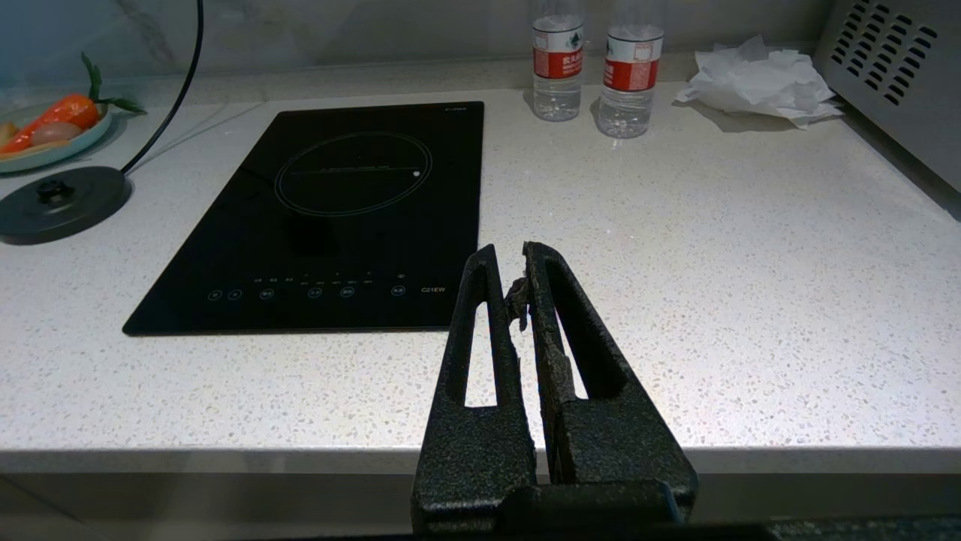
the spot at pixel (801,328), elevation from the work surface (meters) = 0.000
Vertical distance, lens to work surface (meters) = 0.314
